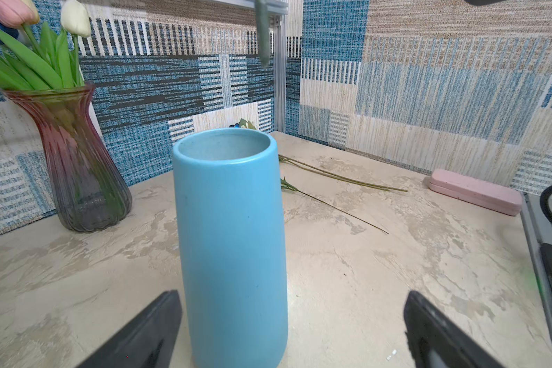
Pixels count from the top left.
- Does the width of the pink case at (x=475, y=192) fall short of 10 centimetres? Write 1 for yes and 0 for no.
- 1
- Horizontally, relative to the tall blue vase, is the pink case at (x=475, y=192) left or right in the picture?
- right
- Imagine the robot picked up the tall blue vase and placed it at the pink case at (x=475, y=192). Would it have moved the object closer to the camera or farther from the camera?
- farther
